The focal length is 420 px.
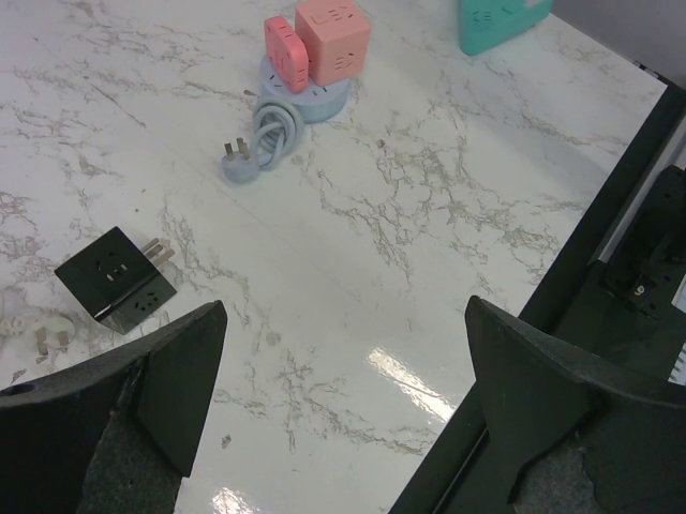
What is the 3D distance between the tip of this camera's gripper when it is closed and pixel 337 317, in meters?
0.25

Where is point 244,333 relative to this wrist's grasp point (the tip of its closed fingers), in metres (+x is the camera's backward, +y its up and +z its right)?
(-0.233, -0.050, -0.093)

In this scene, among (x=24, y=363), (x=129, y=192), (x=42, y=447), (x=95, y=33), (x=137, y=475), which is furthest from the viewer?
(x=95, y=33)

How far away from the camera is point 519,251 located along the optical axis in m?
0.45

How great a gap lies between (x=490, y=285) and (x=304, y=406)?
0.713 feet

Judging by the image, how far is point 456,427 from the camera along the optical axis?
0.37 m

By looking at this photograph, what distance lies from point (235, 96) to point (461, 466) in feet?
1.47

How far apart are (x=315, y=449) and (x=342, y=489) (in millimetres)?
39

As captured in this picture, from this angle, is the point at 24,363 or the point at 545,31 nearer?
the point at 24,363

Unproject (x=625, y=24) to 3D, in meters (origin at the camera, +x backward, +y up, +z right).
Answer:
(-0.613, 0.346, 0.407)

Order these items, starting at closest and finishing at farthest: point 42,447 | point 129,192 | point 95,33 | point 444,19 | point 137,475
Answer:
point 42,447
point 137,475
point 129,192
point 95,33
point 444,19

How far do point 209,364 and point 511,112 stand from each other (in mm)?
502

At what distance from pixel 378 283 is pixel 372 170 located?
13.0 centimetres

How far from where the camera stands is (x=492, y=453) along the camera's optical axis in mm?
364

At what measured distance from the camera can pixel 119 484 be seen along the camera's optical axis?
0.08m

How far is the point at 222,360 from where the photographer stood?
0.37 metres

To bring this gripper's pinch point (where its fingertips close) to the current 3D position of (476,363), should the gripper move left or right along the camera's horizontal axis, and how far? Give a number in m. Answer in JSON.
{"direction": "right", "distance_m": 0.043}

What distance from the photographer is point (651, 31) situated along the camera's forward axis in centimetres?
60.0

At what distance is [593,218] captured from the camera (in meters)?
0.47

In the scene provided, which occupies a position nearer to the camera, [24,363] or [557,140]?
[24,363]

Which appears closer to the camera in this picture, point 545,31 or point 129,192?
point 129,192

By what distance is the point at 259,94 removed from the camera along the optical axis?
48.5cm

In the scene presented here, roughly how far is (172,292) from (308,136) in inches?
8.75

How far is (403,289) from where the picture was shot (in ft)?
1.36

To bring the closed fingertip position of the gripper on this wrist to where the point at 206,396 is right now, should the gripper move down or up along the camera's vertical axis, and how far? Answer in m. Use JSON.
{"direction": "down", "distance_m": 0.024}

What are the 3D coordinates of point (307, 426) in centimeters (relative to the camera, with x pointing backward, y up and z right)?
(-35.9, -14.4, -3.6)

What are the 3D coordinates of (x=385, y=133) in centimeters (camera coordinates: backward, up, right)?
(-48.3, 14.4, 4.1)
